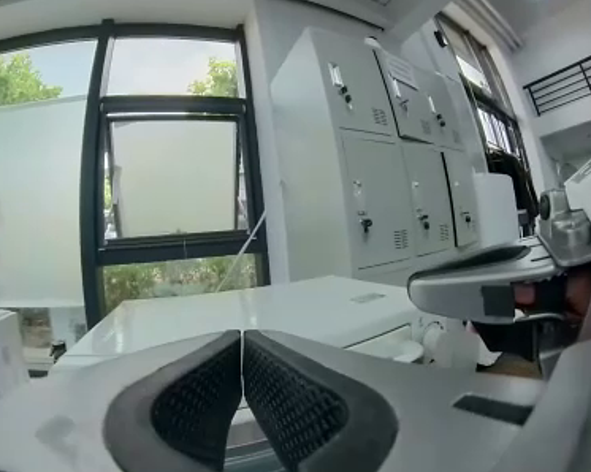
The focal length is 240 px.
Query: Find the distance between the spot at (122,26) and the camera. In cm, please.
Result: 95.1 cm
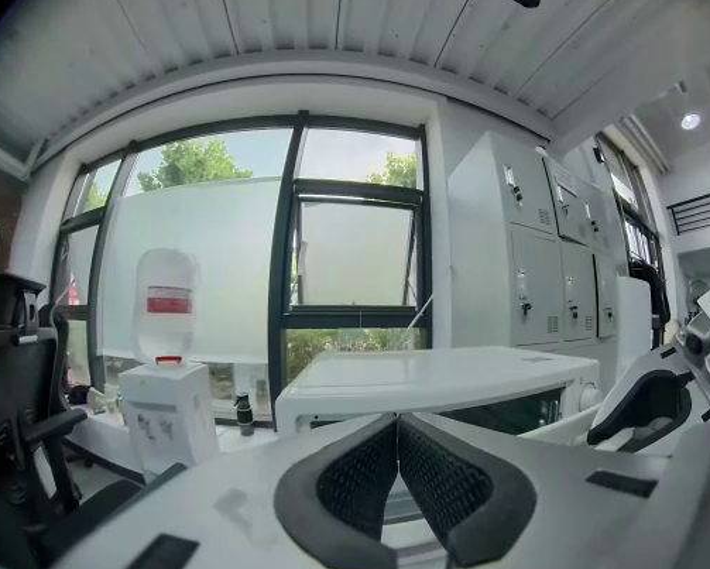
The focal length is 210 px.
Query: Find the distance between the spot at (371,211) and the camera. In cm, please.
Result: 144.2 cm
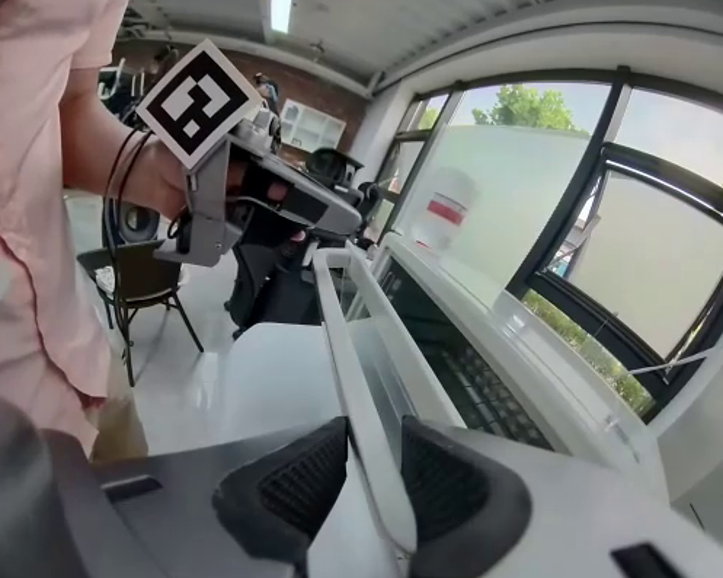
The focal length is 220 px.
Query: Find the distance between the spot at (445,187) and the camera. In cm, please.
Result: 101.4 cm
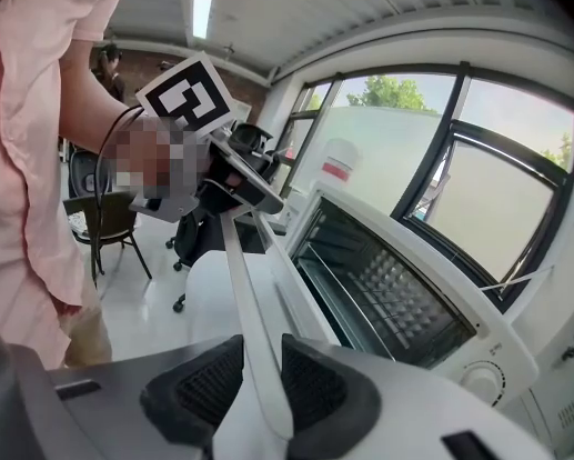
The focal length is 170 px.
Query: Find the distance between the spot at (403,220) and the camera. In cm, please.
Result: 112.3 cm
